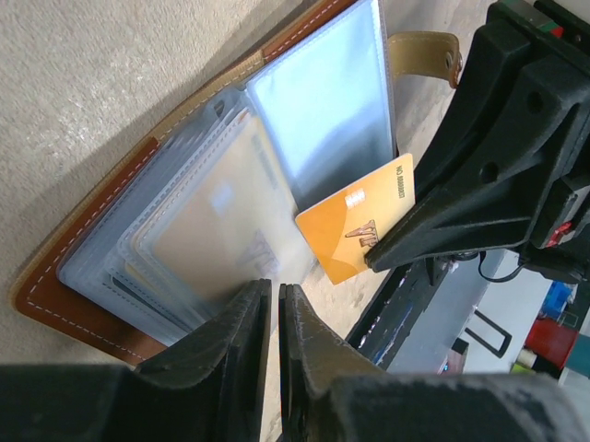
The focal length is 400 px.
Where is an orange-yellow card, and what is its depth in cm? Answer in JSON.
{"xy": [346, 223], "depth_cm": 17.6}
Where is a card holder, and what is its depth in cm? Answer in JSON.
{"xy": [47, 299], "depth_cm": 10.4}
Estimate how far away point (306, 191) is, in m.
0.164
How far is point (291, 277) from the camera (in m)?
0.175
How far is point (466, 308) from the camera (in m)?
0.743
